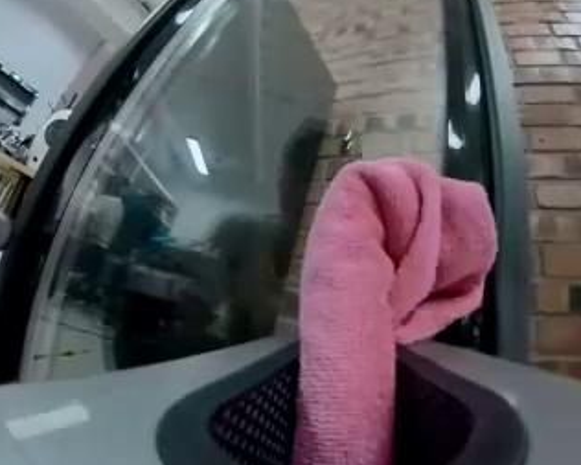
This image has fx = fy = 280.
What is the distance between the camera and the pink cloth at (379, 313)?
3.2 in
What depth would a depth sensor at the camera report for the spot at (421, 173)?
3.7 in
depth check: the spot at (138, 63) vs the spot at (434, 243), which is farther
the spot at (138, 63)
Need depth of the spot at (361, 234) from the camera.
3.6 in
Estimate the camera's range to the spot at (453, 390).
2.4 in
